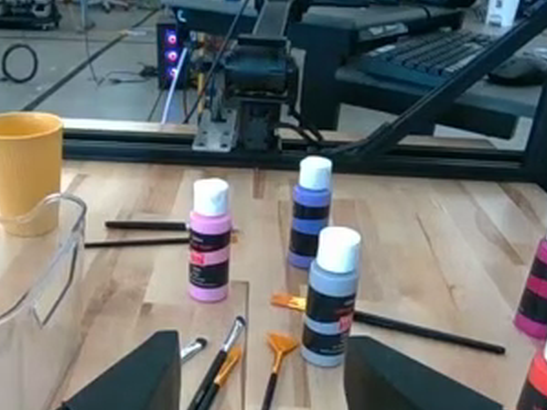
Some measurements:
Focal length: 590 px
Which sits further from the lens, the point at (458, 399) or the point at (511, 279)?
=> The point at (511, 279) is the more distant one.
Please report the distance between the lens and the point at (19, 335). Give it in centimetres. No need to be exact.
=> Depth: 31cm.
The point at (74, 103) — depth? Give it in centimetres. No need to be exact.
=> Maybe 301cm.
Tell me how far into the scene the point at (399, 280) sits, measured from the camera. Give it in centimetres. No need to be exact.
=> Estimated at 53cm.
